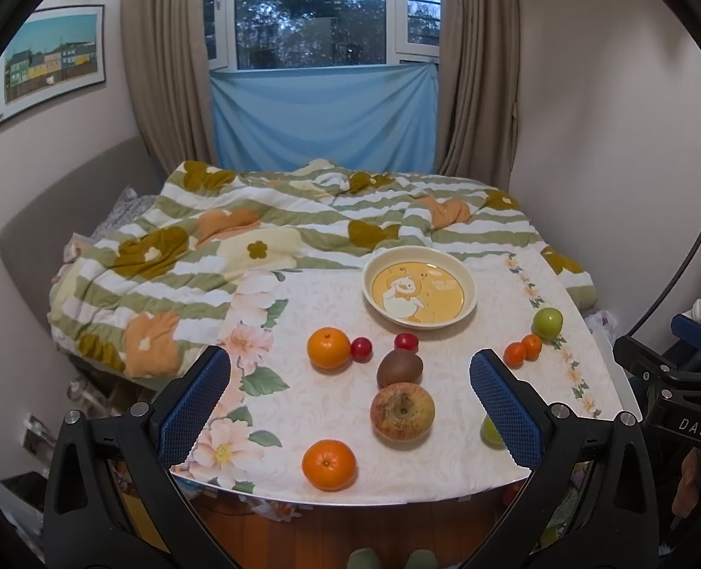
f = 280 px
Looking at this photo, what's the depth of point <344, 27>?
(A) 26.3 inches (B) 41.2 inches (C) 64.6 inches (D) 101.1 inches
(B) 41.2 inches
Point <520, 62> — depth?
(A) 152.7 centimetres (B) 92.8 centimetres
(B) 92.8 centimetres
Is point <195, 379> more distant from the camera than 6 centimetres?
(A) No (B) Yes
(B) Yes
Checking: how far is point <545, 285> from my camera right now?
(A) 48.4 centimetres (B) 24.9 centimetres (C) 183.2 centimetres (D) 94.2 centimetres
(A) 48.4 centimetres
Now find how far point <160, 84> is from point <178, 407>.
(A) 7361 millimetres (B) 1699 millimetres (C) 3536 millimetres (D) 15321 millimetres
(B) 1699 millimetres
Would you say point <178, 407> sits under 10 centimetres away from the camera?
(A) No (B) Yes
(B) Yes
